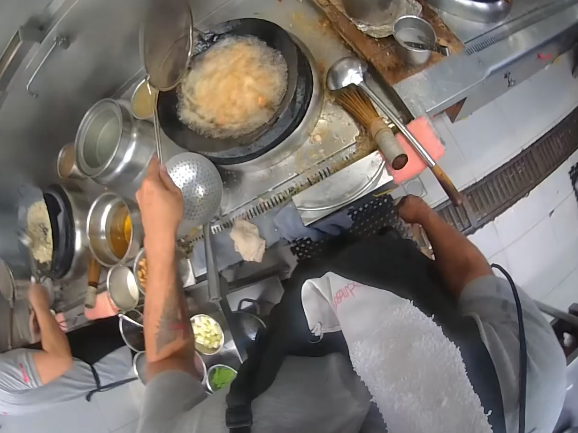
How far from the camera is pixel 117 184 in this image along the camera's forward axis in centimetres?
100.3

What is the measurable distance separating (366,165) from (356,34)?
0.43 metres

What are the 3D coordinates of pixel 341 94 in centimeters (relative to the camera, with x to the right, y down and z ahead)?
(16.9, -35.6, 79.4)

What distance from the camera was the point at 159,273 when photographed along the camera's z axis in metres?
0.40

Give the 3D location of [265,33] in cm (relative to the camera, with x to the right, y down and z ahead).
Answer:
(-4.2, -52.8, 71.2)

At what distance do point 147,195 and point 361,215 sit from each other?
1.25 metres

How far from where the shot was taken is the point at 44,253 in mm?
1054

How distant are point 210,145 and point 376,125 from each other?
45.8 centimetres

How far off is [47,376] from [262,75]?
113.5cm

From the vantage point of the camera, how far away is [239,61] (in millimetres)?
741

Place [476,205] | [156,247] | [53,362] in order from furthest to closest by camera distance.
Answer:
[476,205]
[53,362]
[156,247]

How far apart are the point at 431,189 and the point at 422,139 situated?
0.84 m

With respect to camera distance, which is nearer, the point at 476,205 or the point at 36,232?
the point at 36,232

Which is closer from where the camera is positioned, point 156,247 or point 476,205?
point 156,247

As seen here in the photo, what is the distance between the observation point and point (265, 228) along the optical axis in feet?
2.48

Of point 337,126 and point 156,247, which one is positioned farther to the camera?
point 337,126

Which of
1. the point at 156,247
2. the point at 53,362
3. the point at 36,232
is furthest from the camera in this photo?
the point at 36,232

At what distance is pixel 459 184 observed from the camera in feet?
4.47

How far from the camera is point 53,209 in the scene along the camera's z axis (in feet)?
3.19

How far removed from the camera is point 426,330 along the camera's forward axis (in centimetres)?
20.1

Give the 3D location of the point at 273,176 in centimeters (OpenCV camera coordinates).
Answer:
(-4.8, -12.2, 88.2)

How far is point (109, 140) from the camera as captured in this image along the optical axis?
3.090 ft

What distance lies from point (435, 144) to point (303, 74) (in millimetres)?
407
